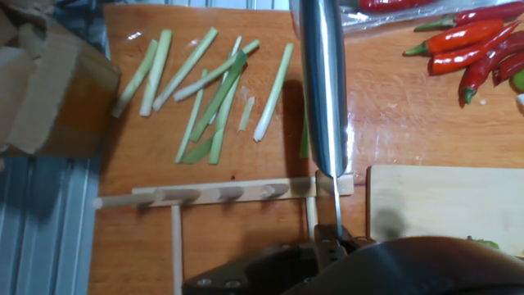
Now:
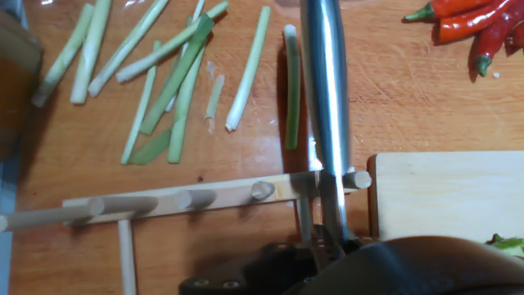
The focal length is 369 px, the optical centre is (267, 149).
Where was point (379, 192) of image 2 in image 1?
[372, 197]
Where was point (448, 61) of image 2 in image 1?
[440, 89]
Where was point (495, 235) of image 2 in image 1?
[469, 237]
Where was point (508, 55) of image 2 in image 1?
[494, 85]
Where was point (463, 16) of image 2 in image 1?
[452, 53]
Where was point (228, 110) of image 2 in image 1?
[256, 124]
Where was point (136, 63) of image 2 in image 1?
[188, 86]
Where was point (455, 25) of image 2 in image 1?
[446, 61]
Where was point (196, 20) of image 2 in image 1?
[235, 54]
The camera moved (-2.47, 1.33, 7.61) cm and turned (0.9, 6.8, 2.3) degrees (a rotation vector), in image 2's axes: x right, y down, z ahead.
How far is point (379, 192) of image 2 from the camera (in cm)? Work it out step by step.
In image 1: (372, 197)
Lens distortion: small
Corrected for the turn = (372, 197) rotated by (-0.9, -6.8, -2.3) degrees = (328, 198)
Disparity in x = 328 - 379 = -51 px
Pixels from centre = 328 - 267 = 61 px
Depth = (focal length · move right - pixels from centre · move ahead) / disparity = (369 · (-2.47) - 61 · 7.61) / (-51) = (-911.43 - 464.21) / (-51) = -1375.64 / (-51) = 27.0 cm
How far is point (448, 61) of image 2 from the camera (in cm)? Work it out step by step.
In image 1: (440, 89)
Lens distortion: small
Corrected for the turn = (440, 89) rotated by (-0.9, -6.8, -2.3) degrees = (387, 92)
Disparity in x = 387 - 448 = -61 px
Pixels from centre = 387 - 267 = 120 px
Depth = (focal length · move right - pixels from centre · move ahead) / disparity = (369 · (-2.47) - 120 · 7.61) / (-61) = (-911.43 - 913.2) / (-61) = -1824.63 / (-61) = 29.9 cm
